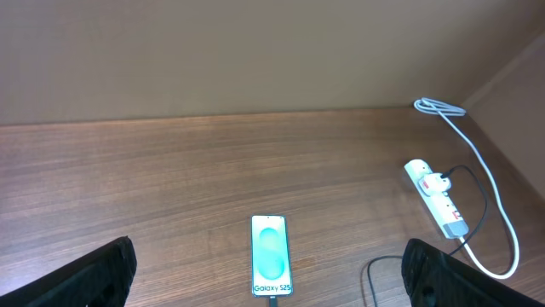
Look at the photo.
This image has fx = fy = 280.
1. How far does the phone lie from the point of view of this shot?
49.6cm
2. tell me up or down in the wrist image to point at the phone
Down
